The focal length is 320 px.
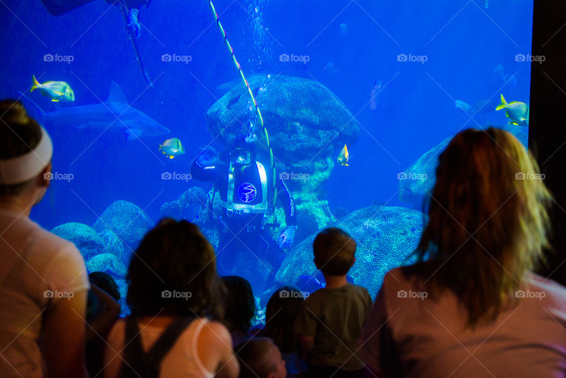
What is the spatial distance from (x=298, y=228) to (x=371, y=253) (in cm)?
390

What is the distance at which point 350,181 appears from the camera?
78500 mm

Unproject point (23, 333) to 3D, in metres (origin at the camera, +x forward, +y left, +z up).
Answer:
(1.15, 0.94, -0.53)

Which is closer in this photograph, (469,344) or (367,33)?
(469,344)

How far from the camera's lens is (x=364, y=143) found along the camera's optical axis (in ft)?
256

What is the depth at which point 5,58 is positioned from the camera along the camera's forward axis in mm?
8695

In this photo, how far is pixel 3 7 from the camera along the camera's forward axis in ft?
18.8

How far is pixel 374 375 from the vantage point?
108cm

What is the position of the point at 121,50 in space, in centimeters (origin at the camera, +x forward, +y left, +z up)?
(5956, 3036, 2594)

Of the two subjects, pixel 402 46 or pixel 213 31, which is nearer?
pixel 213 31

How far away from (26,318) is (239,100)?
10.5 m

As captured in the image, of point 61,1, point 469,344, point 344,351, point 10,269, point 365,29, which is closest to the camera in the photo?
point 469,344

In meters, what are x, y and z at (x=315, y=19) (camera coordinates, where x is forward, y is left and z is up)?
(61.06, -6.18, 32.48)

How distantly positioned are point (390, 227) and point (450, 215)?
7.39 metres

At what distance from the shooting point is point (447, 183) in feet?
3.43

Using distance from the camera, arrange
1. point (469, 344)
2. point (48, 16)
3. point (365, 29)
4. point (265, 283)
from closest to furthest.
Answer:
point (469, 344) → point (265, 283) → point (48, 16) → point (365, 29)

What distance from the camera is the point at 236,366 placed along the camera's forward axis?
1339 mm

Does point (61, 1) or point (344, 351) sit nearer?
point (344, 351)

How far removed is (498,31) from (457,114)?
64.2 feet

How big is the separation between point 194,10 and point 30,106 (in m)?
37.6

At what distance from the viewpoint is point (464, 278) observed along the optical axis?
3.10ft

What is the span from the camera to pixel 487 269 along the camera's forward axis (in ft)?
3.09

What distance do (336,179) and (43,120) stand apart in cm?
6051
